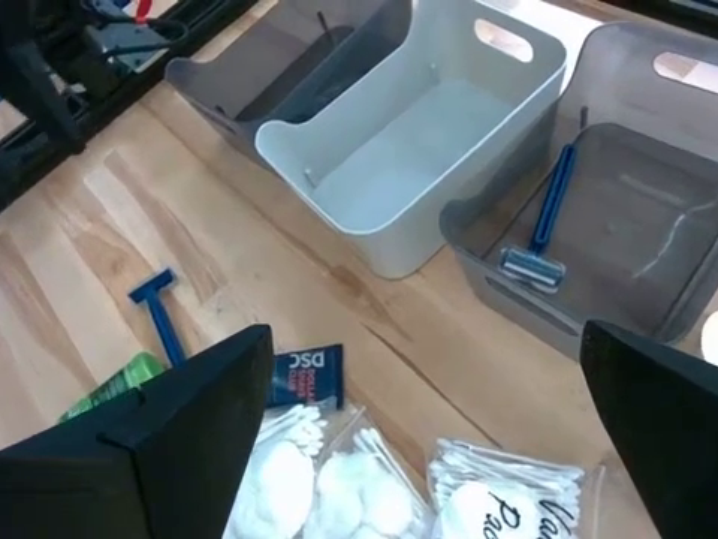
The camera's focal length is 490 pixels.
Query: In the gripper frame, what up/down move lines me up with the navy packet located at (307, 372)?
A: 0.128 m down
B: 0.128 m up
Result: A: 0.128 m down
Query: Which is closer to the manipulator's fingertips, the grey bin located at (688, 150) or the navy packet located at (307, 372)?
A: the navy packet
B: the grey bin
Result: A: the navy packet
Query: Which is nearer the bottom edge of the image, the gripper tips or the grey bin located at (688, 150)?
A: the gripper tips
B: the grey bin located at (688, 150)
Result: A: the gripper tips
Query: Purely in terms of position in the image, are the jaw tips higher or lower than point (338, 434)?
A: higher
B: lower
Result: A: higher
